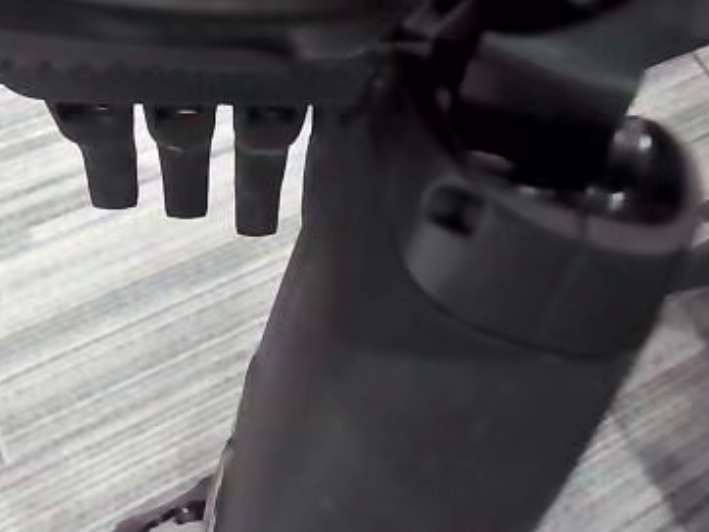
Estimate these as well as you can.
As seen in the photo, which lies farther from the camera: point column 351, row 411 or point column 96, row 186?

point column 96, row 186

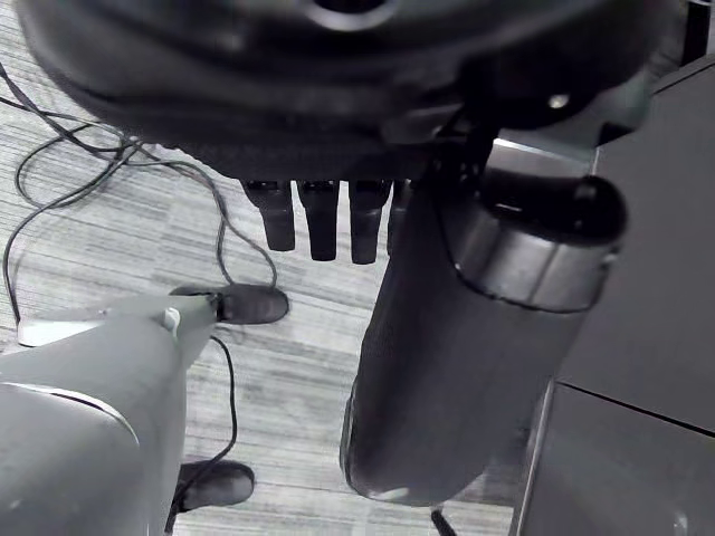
As seen in the photo, which lies farther from the camera: point column 418, row 154 or point column 254, row 307?

point column 254, row 307

